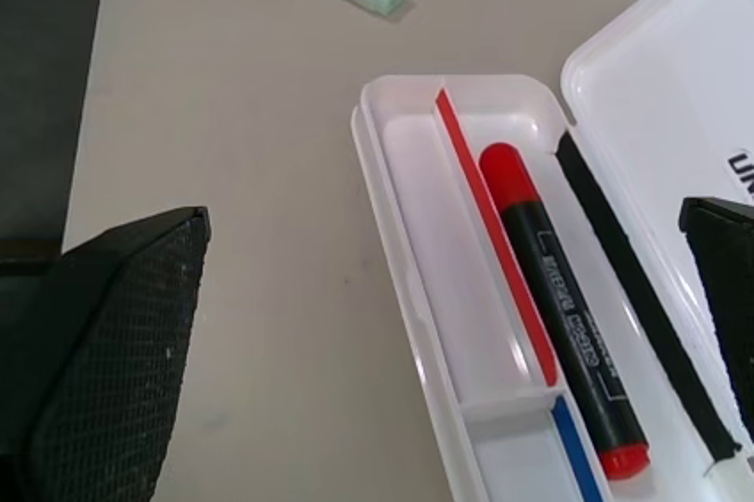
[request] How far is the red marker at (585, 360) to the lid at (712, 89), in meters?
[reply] approximately 0.11 meters
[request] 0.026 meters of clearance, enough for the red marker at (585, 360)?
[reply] yes
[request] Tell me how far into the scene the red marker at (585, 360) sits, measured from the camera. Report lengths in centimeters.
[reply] approximately 23 centimeters
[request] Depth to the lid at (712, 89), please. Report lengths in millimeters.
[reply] approximately 261 millimeters
